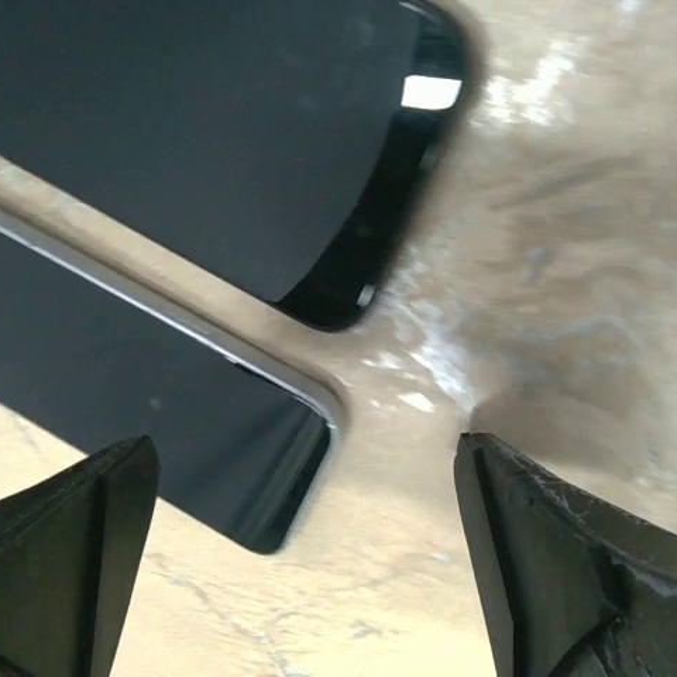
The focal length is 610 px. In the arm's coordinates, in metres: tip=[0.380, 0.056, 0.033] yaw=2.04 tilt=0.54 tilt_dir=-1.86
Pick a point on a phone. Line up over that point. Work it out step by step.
Phone: pixel (92, 356)
Going straight down, the gripper lands at: (330, 418)
Offset right in the picture ≈ -0.075 m
Offset up in the picture ≈ 0.004 m
Picture right, in the arm's axes = (cos(yaw), sin(yaw)) = (cos(2.04), sin(2.04)) = (-0.452, 0.892)
Picture up, in the arm's axes = (-sin(yaw), cos(yaw)) = (-0.892, -0.452)
Move = offset right × picture right + offset up × picture up = -0.075 × (-0.452, 0.892) + 0.004 × (-0.892, -0.452) = (0.030, -0.069) m
Target = tip + move = (0.380, 0.056) + (0.030, -0.069) = (0.410, -0.013) m
Length of the move = √(0.030² + (-0.069)²) = 0.075 m
Already lined up (within 0.02 m)? 0.075 ≥ 0.02, so no
